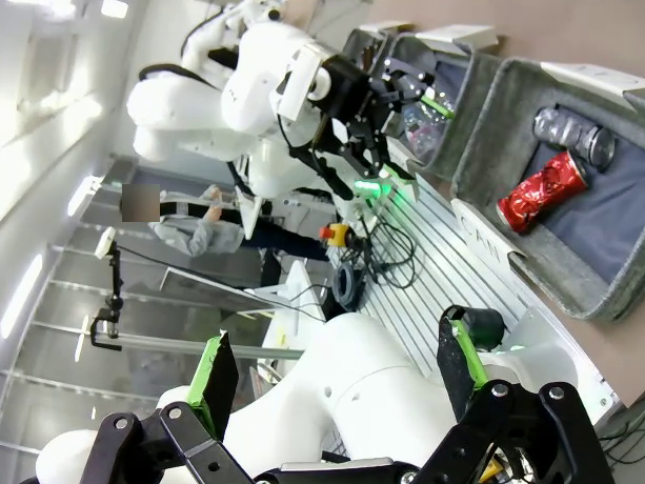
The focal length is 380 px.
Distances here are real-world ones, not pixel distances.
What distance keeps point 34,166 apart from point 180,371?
219.3 centimetres

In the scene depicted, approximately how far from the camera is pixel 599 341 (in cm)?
35.4

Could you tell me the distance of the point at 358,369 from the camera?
38.1cm

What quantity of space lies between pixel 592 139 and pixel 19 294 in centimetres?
372.5

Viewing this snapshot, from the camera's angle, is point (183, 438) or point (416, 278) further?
point (416, 278)

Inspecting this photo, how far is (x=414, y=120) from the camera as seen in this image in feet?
2.334

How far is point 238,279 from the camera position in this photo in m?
4.214

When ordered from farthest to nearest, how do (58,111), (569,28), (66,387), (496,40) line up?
1. (58,111)
2. (66,387)
3. (496,40)
4. (569,28)

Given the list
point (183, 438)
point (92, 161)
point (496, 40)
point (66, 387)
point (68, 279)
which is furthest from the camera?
point (92, 161)

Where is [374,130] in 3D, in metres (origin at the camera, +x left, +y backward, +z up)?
(-0.063, -0.455, 0.136)

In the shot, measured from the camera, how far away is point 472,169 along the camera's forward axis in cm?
50.7

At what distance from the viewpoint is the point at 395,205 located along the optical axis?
1.055 meters

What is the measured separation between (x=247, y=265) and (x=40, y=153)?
8.265ft

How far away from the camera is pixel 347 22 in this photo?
6.718ft

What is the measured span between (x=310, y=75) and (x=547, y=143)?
312 mm

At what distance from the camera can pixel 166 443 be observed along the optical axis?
0.090 metres

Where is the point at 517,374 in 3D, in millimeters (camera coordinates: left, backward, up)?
(-257, -440, -173)

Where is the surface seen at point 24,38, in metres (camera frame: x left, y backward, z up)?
(2.038, -1.774, 1.412)

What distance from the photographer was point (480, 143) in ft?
1.602

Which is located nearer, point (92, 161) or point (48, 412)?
point (48, 412)

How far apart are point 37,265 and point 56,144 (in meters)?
1.183

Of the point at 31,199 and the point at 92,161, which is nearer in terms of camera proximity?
the point at 31,199

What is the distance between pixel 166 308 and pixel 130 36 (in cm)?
398.9
